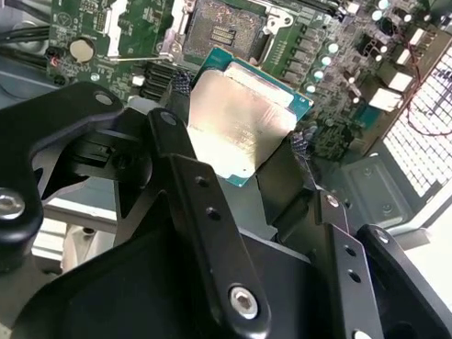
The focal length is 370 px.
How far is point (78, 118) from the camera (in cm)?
9.1
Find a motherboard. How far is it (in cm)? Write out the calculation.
Pixel: (321, 8)
Endpoints: (50, 45), (423, 45)
Size in pixels = 423 - 50 = 373 px
True size ≈ 31.5 cm
Depth = focal length × true size / size in pixels = 370 × 31.5 / 373 = 31.2 cm
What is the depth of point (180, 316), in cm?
6.1
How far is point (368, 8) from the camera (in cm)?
29.3
